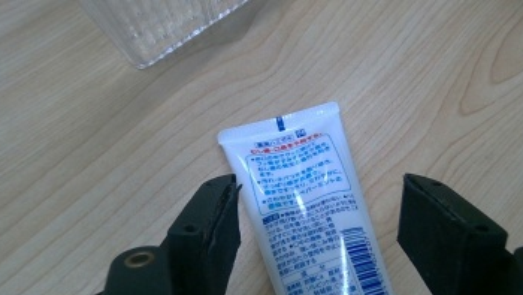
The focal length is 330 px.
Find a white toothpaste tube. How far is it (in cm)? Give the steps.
Location: (289, 154)
Endpoints: (265, 260), (370, 228)
Span in the image = √((370 - 265)² + (260 - 228)²) = 110 px
True span ≈ 4.6 cm
Depth = focal length × true span / span in the image = 330 × 4.6 / 110 = 13.8 cm
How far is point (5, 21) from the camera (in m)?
0.18
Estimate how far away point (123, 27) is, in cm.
14.6
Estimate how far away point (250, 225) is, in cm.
15.3
